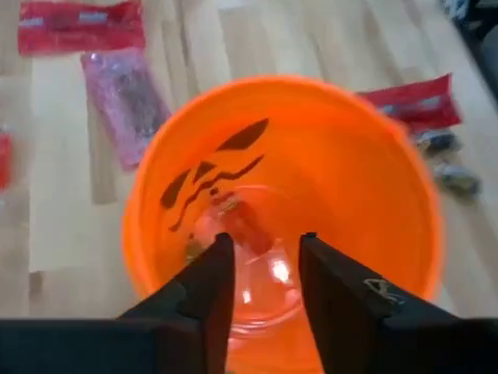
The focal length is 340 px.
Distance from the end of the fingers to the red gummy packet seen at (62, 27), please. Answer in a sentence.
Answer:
The distance from the fingertips to the red gummy packet seen at (62, 27) is 31.7 cm.
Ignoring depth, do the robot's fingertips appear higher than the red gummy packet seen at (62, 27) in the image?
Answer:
No.
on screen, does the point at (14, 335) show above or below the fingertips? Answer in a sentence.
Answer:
In the picture, the point at (14, 335) is below the fingertips.
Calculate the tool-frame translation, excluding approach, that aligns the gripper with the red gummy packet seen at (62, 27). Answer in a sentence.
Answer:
The in-plane displacement from the gripper axis to the red gummy packet seen at (62, 27) amounts to 17.5 cm left and 9.2 cm up.
